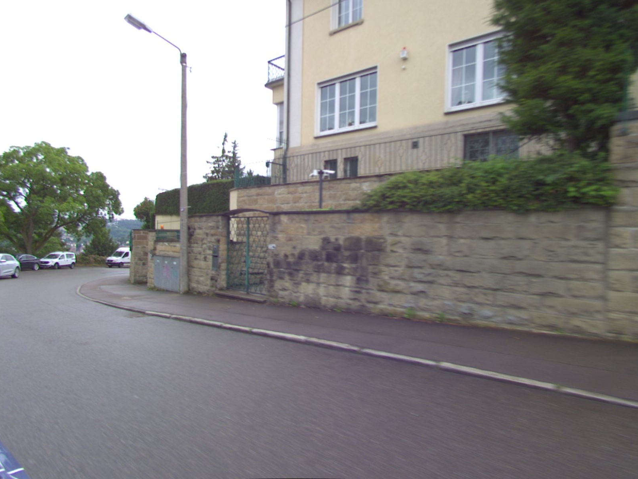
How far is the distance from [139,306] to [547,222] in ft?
33.0

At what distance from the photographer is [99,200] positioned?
44821 mm

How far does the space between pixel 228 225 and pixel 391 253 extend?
5788mm

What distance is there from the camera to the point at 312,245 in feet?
32.2

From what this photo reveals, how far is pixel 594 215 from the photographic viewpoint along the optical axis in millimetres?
6366

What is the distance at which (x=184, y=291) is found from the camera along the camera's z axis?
13154 mm

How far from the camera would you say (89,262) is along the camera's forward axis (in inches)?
1967

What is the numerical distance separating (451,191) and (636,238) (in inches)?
107

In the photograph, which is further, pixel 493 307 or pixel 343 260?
pixel 343 260

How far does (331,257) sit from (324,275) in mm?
453

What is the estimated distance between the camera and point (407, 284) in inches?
323

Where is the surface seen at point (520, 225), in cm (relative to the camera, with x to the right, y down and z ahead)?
(345, -24, 700)

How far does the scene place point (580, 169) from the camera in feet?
20.6

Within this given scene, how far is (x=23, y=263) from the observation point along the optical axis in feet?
88.4

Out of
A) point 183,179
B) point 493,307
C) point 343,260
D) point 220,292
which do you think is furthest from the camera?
point 183,179

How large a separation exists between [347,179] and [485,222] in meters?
6.29

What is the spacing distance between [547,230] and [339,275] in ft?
13.9

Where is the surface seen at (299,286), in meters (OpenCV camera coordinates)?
(-0.51, 1.13, 9.97)

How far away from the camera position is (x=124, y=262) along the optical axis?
50565 millimetres

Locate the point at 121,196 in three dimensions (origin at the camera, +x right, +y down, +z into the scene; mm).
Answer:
(-25898, -5392, 50778)

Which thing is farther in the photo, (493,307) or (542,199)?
(493,307)

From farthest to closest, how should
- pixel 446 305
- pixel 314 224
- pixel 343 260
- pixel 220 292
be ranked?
pixel 220 292 → pixel 314 224 → pixel 343 260 → pixel 446 305

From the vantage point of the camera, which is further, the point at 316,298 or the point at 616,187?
the point at 316,298
